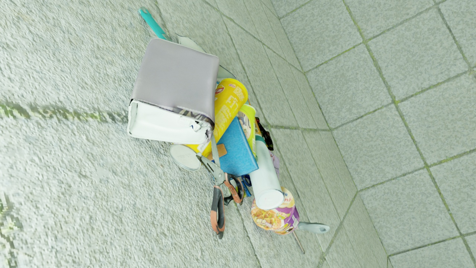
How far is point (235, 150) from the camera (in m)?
0.74
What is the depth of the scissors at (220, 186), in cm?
66.2
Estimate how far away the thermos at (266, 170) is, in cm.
85.9
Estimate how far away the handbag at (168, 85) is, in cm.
62.2
